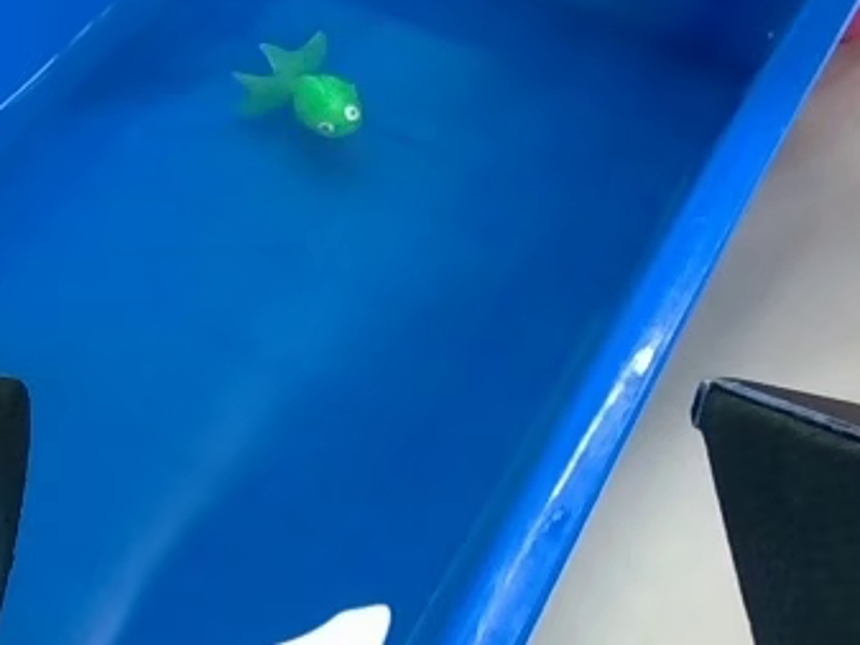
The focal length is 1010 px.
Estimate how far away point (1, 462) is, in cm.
9.0
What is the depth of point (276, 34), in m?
0.293
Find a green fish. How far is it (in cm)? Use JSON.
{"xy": [322, 98], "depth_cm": 26.9}
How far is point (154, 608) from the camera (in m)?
0.204
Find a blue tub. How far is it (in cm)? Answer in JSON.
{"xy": [340, 378], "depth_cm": 23.8}
